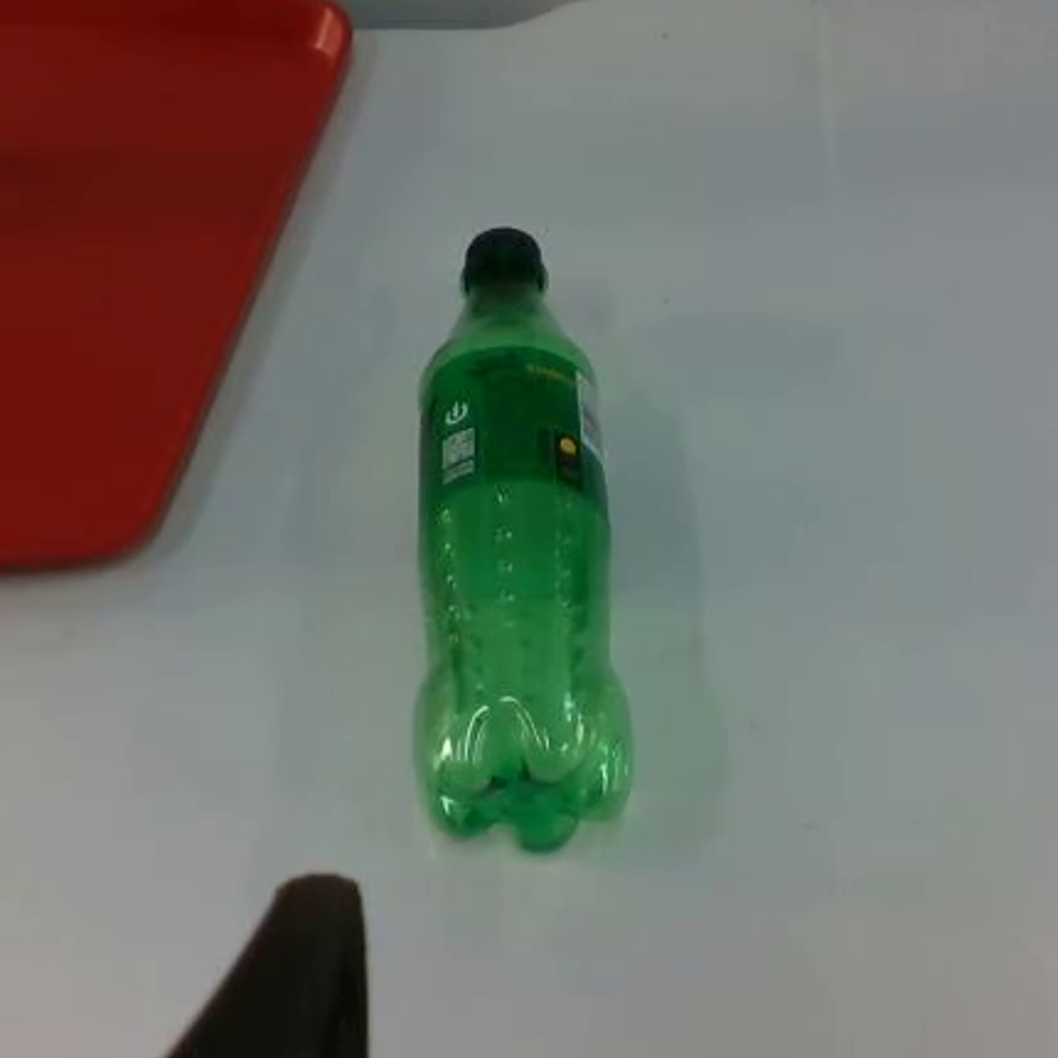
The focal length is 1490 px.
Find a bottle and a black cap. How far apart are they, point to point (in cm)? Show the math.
Bottle: pixel (522, 714), depth ≈ 41.8 cm
Black cap: pixel (500, 254), depth ≈ 54.7 cm
Offset across the image ≈ 15.6 cm
Depth offset = 54.7 - 41.8 = 12.9 cm
Total distance = sqrt(offset across the image^2 + depth offset^2) = sqrt(15.6^2 + 12.9^2) = 20.2 cm
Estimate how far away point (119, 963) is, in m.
0.422
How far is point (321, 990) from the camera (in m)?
0.095
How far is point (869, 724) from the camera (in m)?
0.456
